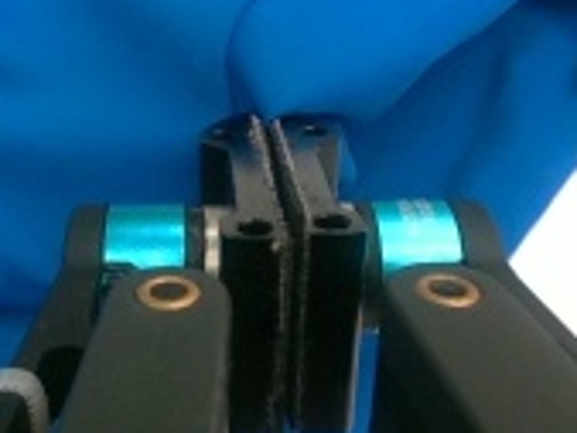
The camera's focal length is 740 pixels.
**whats closer to the camera the surface at 370,277 or the surface at 513,110**
The surface at 370,277 is closer.

**whats closer to the camera the surface at 169,110 or the surface at 261,76**
The surface at 261,76 is closer.

**whats closer to the camera the surface at 377,172 or the surface at 5,291**
The surface at 5,291 is closer.

